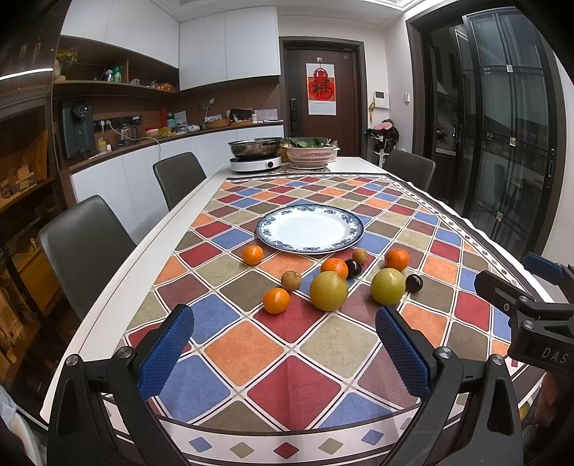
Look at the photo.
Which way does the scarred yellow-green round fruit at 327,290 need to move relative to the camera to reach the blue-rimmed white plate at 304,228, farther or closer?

Farther

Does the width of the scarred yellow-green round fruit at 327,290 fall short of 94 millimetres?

Yep

